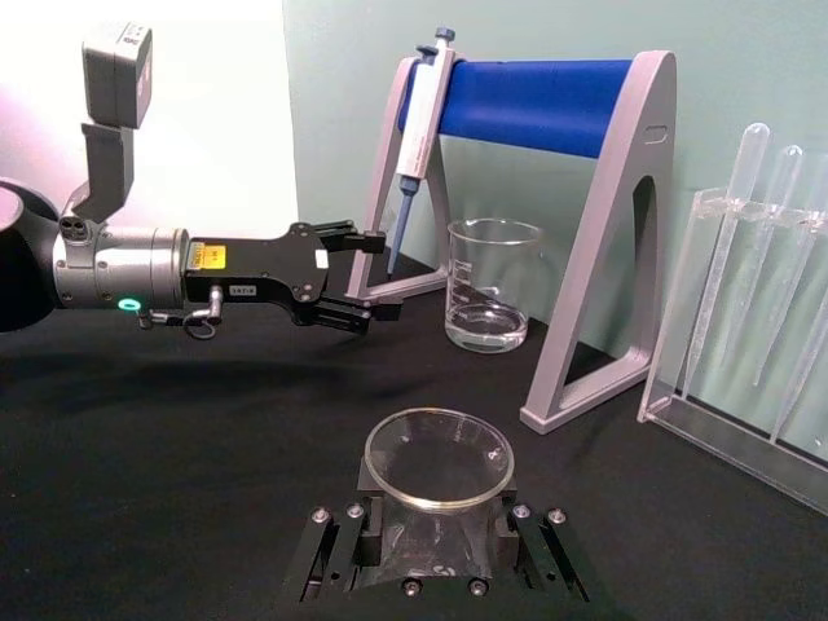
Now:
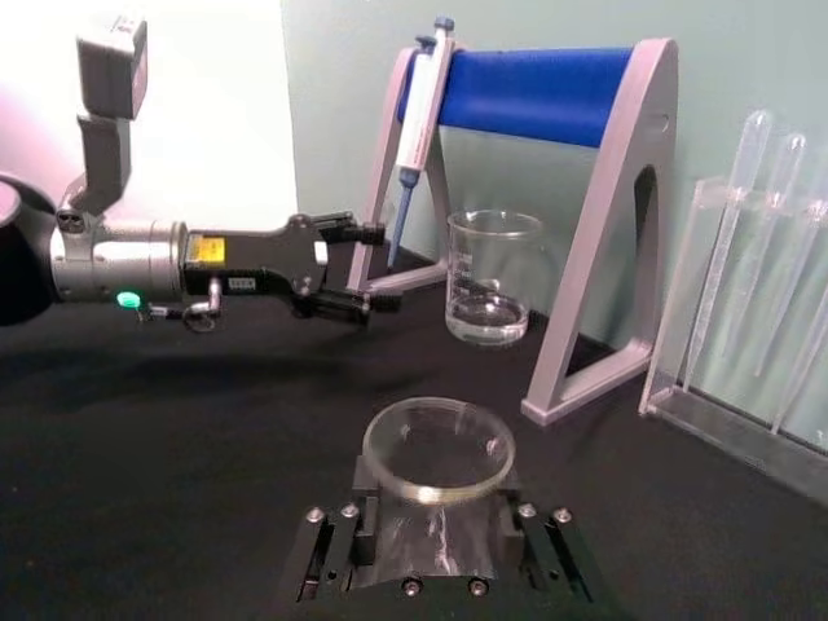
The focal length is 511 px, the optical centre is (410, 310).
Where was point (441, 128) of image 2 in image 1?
[442, 137]
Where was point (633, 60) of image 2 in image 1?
[631, 72]
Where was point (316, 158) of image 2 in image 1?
[317, 165]
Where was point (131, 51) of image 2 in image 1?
[136, 60]
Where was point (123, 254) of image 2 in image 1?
[125, 260]
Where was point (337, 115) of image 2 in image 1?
[337, 122]
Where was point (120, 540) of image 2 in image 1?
[119, 546]
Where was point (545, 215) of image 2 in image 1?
[544, 223]
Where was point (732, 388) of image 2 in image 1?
[731, 398]
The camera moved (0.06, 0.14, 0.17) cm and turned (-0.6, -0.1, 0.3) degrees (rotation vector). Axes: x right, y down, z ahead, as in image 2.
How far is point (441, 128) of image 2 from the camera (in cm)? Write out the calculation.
Same point in image 1: (442, 137)
Lens distortion: small
Corrected for the turn = (442, 137) rotated by (0.6, 0.1, -0.3) degrees = (442, 131)
Shift in y = 131 - 128 = 3 px, too small to triangulate
Estimated depth ≈ 65.8 cm
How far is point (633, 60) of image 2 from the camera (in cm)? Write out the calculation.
Same point in image 1: (631, 72)
Lens distortion: small
Corrected for the turn = (631, 72) rotated by (0.6, 0.1, -0.3) degrees = (632, 64)
Shift in y = 64 - 60 = 4 px, too small to triangulate
Estimated depth ≈ 33.2 cm
